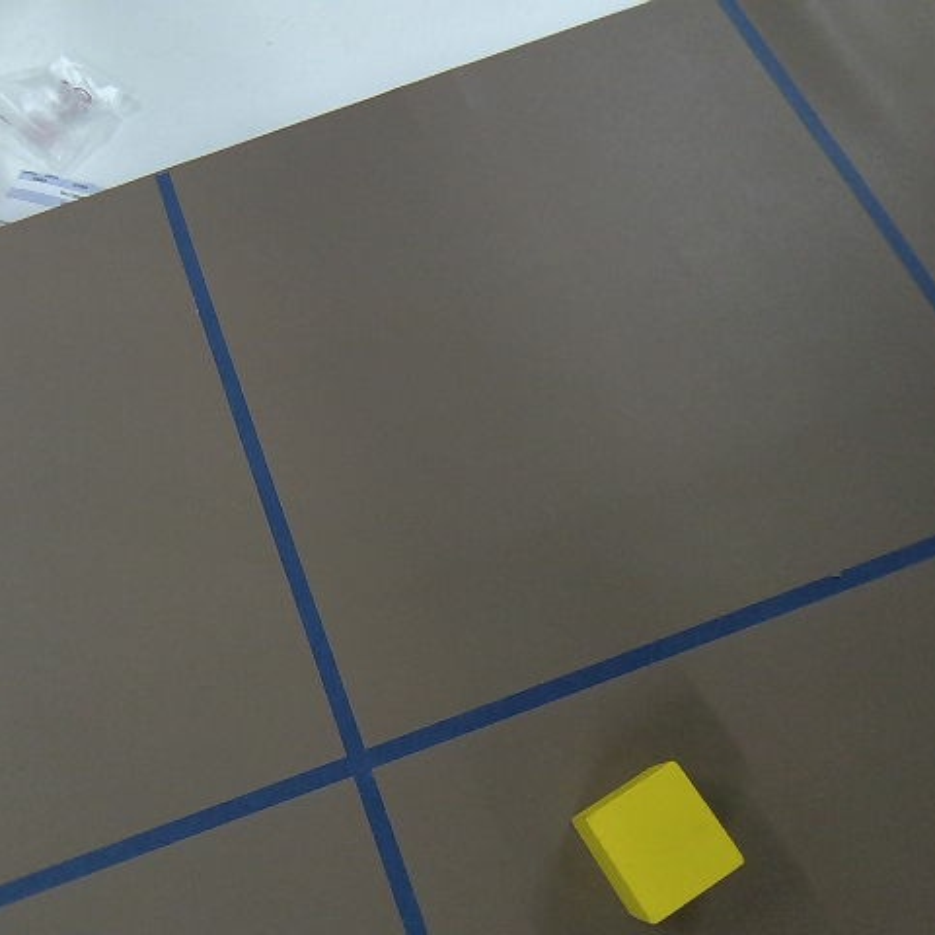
### Tell me the width of the yellow block @ (663, 848) in the real world. (Unit: inches)
~2.1 inches.

### Tell me the distance between the camera and the yellow block @ (663, 848). (Unit: inches)
~15.6 inches.

